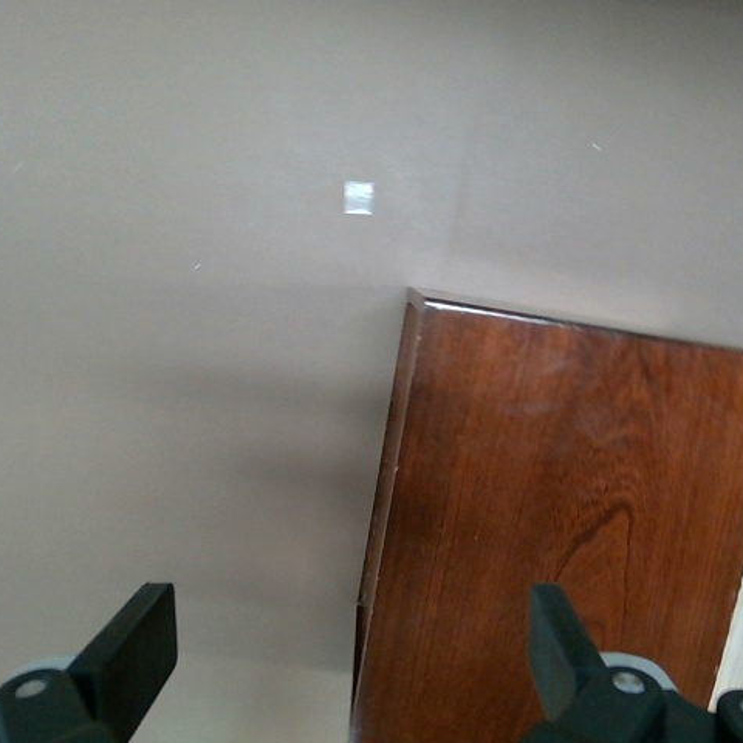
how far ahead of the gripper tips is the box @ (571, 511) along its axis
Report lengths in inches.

around 9.3in

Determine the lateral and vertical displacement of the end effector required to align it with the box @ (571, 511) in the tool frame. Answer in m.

right by 0.131m; down by 0.048m

